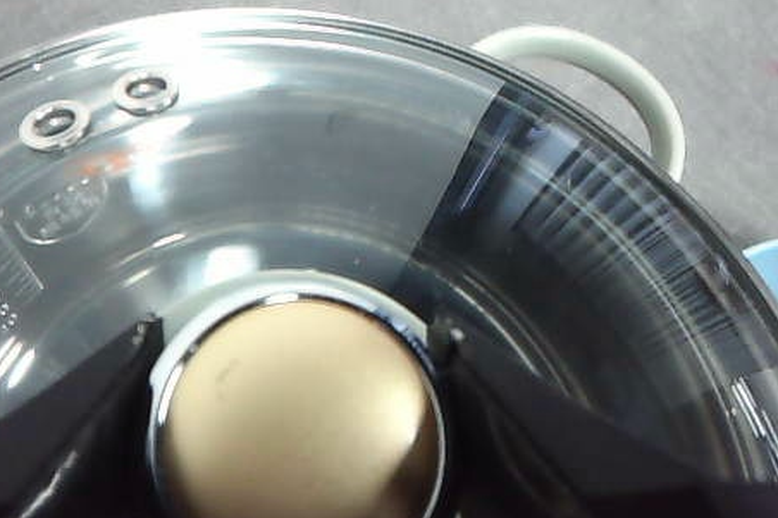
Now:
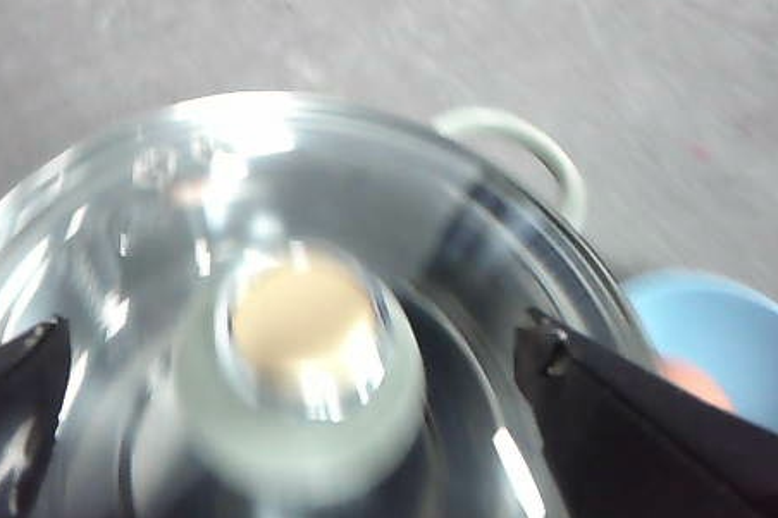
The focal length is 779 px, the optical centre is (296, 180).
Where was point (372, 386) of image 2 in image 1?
hidden
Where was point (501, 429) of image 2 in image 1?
hidden
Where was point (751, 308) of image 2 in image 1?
out of view
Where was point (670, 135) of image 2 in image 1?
[738, 45]
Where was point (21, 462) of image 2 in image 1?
on the gripper
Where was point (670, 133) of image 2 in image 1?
[738, 43]
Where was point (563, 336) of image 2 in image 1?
on the gripper
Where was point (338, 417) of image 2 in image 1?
out of view
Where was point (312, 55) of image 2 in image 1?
out of view
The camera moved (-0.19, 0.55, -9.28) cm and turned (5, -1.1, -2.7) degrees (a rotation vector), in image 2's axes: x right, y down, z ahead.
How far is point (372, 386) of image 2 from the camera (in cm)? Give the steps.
Same point in image 1: hidden, so can't triangulate
Depth ≈ 21.2 cm
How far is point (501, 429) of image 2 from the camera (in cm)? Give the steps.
Same point in image 1: hidden, so can't triangulate
Depth ≈ 31.4 cm
